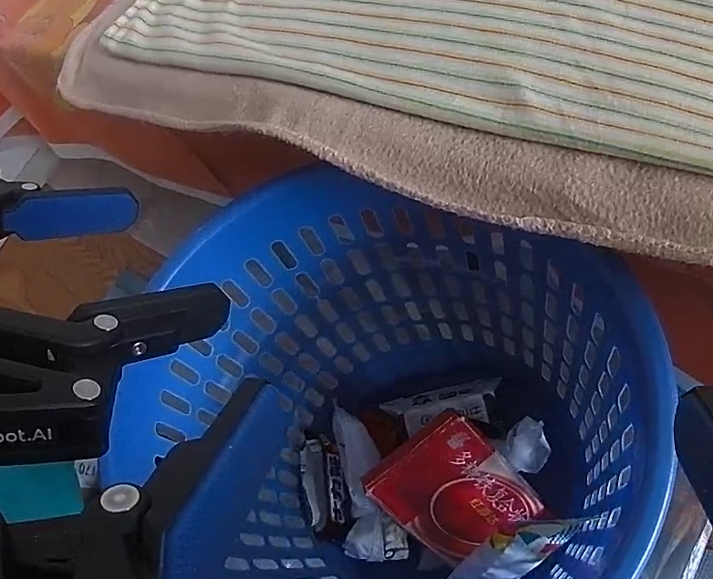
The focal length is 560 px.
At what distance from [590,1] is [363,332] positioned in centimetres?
26.3

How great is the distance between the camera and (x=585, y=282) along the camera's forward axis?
22.3 centimetres

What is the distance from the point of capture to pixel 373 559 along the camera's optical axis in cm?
37.3

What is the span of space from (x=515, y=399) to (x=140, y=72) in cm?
33.6

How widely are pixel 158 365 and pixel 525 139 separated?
208 mm

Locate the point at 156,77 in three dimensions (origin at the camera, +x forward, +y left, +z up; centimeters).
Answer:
(26.0, 10.7, 10.3)

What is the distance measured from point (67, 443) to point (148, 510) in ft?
0.173

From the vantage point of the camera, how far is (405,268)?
0.334m

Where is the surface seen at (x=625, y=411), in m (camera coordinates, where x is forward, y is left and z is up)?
(0.215, -0.111, -0.055)

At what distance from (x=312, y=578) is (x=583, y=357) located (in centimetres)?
21.7

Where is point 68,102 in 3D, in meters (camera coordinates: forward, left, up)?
(0.314, 0.191, 0.111)

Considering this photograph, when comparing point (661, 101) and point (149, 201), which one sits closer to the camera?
point (661, 101)

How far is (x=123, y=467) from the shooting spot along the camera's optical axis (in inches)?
9.41

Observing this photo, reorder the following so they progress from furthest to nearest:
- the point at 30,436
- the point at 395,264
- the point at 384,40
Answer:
the point at 395,264, the point at 384,40, the point at 30,436

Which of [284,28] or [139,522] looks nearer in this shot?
[139,522]

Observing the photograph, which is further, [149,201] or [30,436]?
[149,201]

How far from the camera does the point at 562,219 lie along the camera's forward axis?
0.546 feet

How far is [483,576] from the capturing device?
311mm

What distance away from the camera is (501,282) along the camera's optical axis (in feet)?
1.002

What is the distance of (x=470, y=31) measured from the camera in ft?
0.665

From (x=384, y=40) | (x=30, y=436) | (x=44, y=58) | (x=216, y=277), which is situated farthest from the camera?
(x=44, y=58)

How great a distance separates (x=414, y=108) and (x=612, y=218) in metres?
0.080

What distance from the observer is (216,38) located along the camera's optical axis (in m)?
0.246
